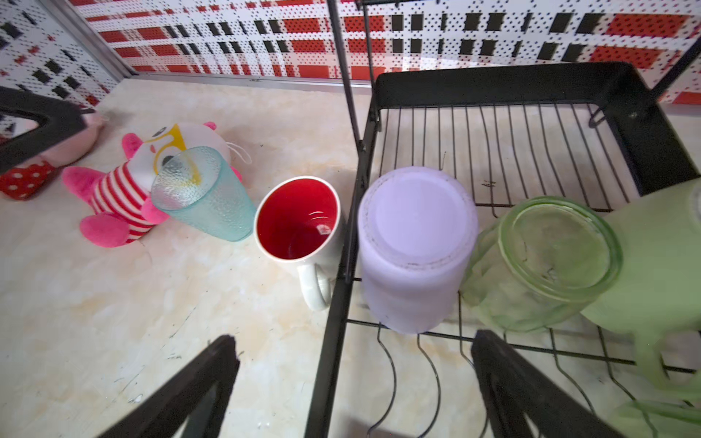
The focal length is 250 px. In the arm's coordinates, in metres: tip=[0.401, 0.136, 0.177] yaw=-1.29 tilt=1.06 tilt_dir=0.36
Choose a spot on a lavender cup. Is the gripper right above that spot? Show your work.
Lavender cup: at (417, 243)
Where the gripper would land: (379, 377)
Gap right in the picture ≈ 0.031 m
Gap up in the picture ≈ 0.046 m
Picture right, in the arm's axes = (cos(yaw), sin(yaw)) = (cos(-1.29), sin(-1.29)) = (0.277, -0.961)
Picture up, in the arm's axes = (-sin(yaw), cos(yaw)) = (0.961, 0.277)
Move = gap right × picture right + gap up × picture up = 0.031 × (0.277, -0.961) + 0.046 × (0.961, 0.277) = (0.053, -0.017) m
Target = tip + move = (0.401, 0.136) + (0.053, -0.017) = (0.454, 0.119) m
Distance to move = √(0.053² + (-0.017)²) = 0.056 m
Lined up (within 0.02 m)? 0.056 ≥ 0.02, so no
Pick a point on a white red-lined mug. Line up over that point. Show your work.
White red-lined mug: at (299, 223)
Where the gripper would land: (379, 377)
Gap right in the picture ≈ -0.080 m
Gap up in the picture ≈ 0.137 m
Picture right, in the arm's axes = (cos(yaw), sin(yaw)) = (cos(-1.29), sin(-1.29)) = (0.277, -0.961)
Picture up, in the arm's axes = (-sin(yaw), cos(yaw)) = (0.961, 0.277)
Move = gap right × picture right + gap up × picture up = -0.080 × (0.277, -0.961) + 0.137 × (0.961, 0.277) = (0.109, 0.115) m
Target = tip + move = (0.401, 0.136) + (0.109, 0.115) = (0.510, 0.251) m
Distance to move = √(0.109² + 0.115²) = 0.158 m
Lined up before the move (within 0.02 m)? 0.158 ≥ 0.02, so no
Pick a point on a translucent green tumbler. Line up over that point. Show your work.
Translucent green tumbler: at (550, 257)
Where the gripper would land: (379, 377)
Gap right in the picture ≈ 0.114 m
Gap up in the picture ≈ 0.052 m
Picture right, in the arm's axes = (cos(yaw), sin(yaw)) = (cos(-1.29), sin(-1.29)) = (0.277, -0.961)
Picture up, in the arm's axes = (-sin(yaw), cos(yaw)) = (0.961, 0.277)
Move = gap right × picture right + gap up × picture up = 0.114 × (0.277, -0.961) + 0.052 × (0.961, 0.277) = (0.082, -0.095) m
Target = tip + move = (0.401, 0.136) + (0.082, -0.095) = (0.483, 0.041) m
Distance to move = √(0.082² + (-0.095)²) = 0.125 m
Lined up before the move (within 0.02 m)? 0.125 ≥ 0.02, so no
